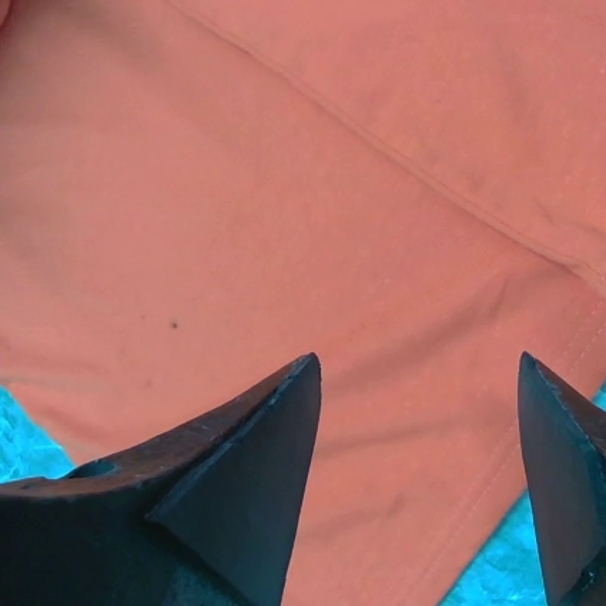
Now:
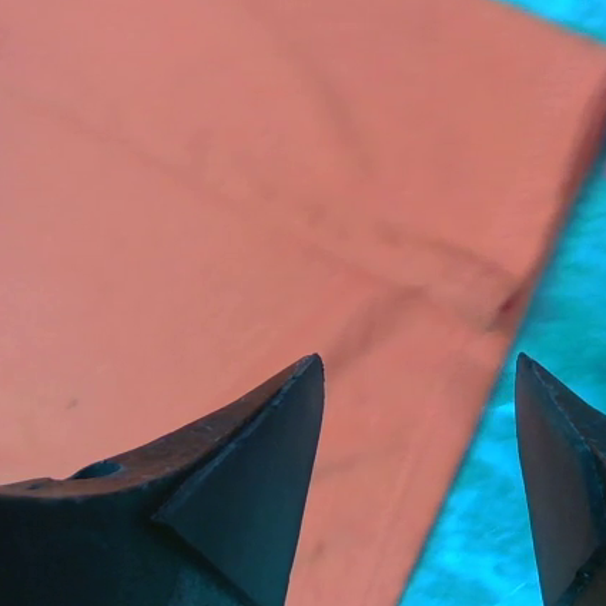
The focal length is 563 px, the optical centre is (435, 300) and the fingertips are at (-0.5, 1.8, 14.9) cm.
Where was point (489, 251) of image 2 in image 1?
out of view
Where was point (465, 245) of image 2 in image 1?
out of view
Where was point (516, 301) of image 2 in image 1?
out of view
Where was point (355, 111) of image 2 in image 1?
[534, 95]
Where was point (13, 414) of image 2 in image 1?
[113, 325]
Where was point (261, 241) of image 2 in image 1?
[411, 200]
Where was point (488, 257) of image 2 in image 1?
out of view
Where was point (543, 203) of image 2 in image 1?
out of view
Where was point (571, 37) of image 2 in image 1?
out of view
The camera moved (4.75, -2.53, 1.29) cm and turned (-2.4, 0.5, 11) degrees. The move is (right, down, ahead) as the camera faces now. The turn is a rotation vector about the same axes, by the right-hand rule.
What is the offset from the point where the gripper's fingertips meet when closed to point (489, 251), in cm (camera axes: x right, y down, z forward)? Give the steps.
Match in image 1: out of view, so can't triangulate
Depth ~ 18.5 cm
Right of the camera = (x - centre x) * depth / focal length = (489 - 435) * 18.5 / 563 = 1.8 cm
Down from the camera = (y - centre y) * depth / focal length = (251 - 300) * 18.5 / 563 = -1.6 cm
From the fingertips = (right, down, depth) - fingertips = (1.8, -1.6, 18.5) - (-0.5, 1.8, 14.9) = (2.3, -3.4, 3.6) cm
If I closed now, would that point be between the fingertips? no
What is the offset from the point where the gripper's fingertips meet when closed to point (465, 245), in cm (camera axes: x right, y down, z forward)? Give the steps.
Match in image 1: out of view, so can't triangulate
Depth ~ 18.8 cm
Right of the camera = (x - centre x) * depth / focal length = (465 - 435) * 18.8 / 563 = 1.0 cm
Down from the camera = (y - centre y) * depth / focal length = (245 - 300) * 18.8 / 563 = -1.8 cm
From the fingertips = (right, down, depth) - fingertips = (1.0, -1.8, 18.8) - (-0.5, 1.8, 14.9) = (1.5, -3.6, 3.9) cm
If I closed now, would that point be between the fingertips? no
